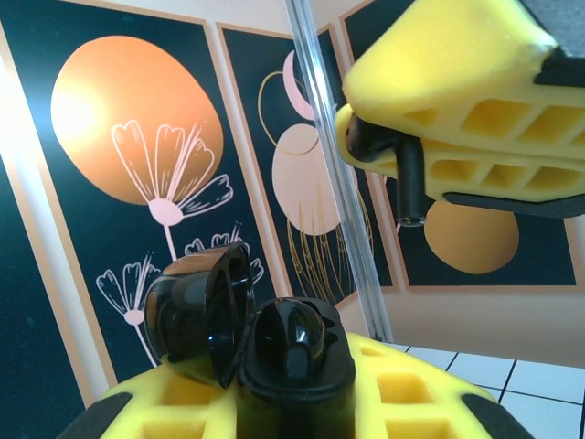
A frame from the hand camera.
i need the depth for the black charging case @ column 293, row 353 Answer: 6.0 centimeters
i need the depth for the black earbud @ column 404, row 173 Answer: 8.4 centimeters
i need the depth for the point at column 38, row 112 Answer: 45.3 centimeters
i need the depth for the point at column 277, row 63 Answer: 78.1 centimeters
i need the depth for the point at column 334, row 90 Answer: 83.1 centimeters
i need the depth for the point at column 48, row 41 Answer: 47.1 centimeters
